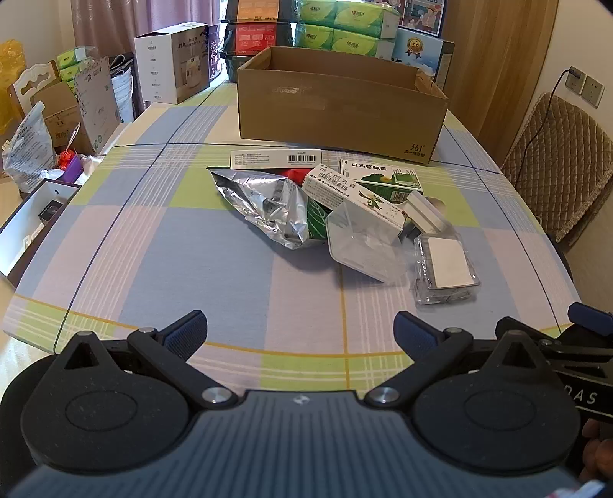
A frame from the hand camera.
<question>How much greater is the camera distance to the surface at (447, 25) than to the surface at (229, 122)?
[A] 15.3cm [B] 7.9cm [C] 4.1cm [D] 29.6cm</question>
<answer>[B]</answer>
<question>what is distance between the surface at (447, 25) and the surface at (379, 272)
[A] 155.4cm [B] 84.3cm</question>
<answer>[B]</answer>
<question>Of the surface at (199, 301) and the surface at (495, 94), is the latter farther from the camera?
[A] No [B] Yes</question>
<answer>[B]</answer>
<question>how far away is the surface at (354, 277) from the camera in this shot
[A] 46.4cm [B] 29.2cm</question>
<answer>[B]</answer>
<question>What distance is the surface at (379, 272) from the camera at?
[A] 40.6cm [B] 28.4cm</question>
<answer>[B]</answer>
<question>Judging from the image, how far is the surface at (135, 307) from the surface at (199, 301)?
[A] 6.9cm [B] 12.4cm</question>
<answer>[A]</answer>
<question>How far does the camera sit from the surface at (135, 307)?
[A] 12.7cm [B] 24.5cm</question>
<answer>[B]</answer>
